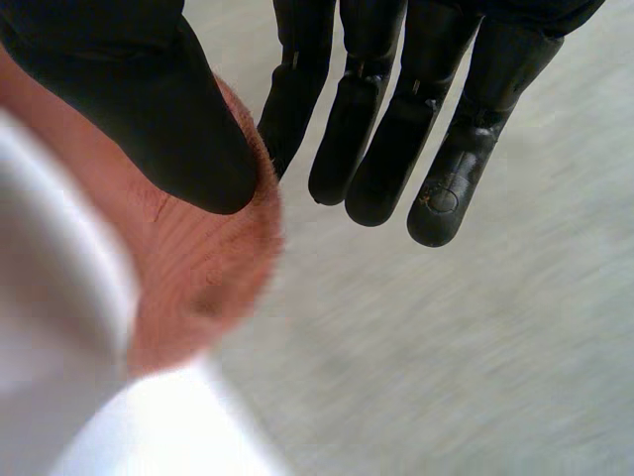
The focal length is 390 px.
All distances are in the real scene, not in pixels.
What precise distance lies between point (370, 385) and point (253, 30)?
575 mm

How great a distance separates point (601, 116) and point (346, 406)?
564 mm

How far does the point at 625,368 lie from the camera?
542mm

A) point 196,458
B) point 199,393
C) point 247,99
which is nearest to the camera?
point 196,458

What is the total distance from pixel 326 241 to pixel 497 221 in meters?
0.252

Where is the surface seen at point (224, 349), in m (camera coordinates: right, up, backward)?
(-0.135, -0.174, -0.592)

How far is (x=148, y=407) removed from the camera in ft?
1.309

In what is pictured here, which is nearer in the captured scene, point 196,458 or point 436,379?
point 196,458

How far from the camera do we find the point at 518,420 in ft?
1.803

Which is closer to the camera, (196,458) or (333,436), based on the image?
(196,458)

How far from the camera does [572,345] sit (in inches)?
21.62

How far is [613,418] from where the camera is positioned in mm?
539

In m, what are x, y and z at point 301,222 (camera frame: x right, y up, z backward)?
(-0.018, 0.018, -0.591)

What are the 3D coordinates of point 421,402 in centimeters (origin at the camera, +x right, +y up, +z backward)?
(15.6, -24.2, -56.3)

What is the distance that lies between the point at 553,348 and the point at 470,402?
14.1 centimetres

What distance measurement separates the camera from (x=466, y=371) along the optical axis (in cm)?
56.0

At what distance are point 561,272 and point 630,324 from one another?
117mm

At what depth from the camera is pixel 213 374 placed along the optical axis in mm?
572

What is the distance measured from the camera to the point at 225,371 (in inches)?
23.21

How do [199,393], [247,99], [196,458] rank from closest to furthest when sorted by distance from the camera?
[196,458] < [199,393] < [247,99]

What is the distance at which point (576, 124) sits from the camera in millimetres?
565

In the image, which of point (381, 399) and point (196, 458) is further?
point (381, 399)

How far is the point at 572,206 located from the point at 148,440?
614 millimetres
